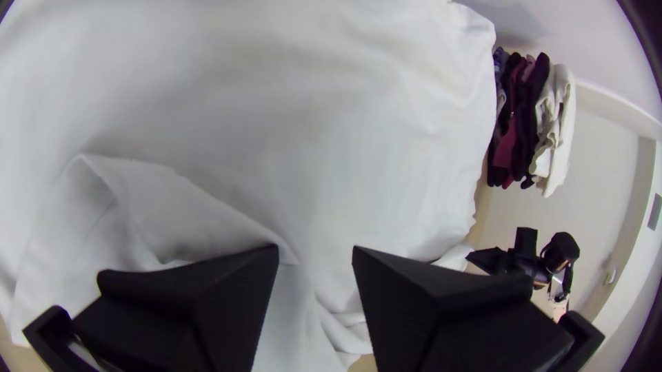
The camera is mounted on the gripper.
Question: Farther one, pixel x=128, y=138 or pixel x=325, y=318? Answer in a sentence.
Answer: Of pixel x=128, y=138 and pixel x=325, y=318, the one with the larger depth is pixel x=325, y=318.

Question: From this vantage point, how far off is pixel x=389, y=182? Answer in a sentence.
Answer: From the lens, pixel x=389, y=182 is about 19.9 cm away.

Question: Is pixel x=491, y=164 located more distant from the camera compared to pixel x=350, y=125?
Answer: yep

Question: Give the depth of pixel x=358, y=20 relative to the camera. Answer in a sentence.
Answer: The distance from the camera to pixel x=358, y=20 is 13.2 cm.

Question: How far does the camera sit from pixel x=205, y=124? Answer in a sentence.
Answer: Pixel x=205, y=124 sits 9.8 cm from the camera.

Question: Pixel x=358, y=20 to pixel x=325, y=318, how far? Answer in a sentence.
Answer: Pixel x=358, y=20 and pixel x=325, y=318 are 23.4 cm apart.

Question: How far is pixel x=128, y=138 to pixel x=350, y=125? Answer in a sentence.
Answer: The 3D distance between pixel x=128, y=138 and pixel x=350, y=125 comes to 13.0 cm.

